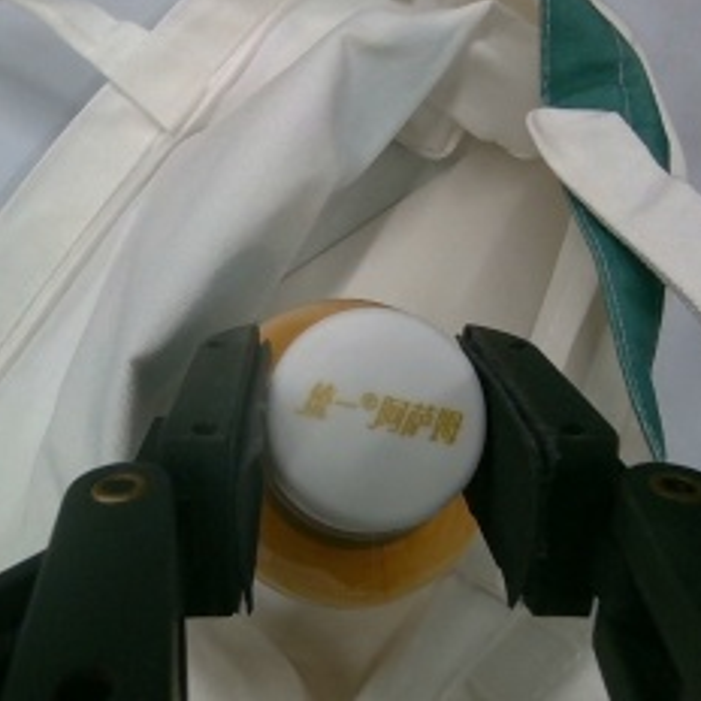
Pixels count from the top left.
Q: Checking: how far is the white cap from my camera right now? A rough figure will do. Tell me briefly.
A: Estimated at 9cm.
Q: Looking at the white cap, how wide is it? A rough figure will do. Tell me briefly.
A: Best guess: 3cm.
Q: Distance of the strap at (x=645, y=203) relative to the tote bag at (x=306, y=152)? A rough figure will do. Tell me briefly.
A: Just about 9cm.
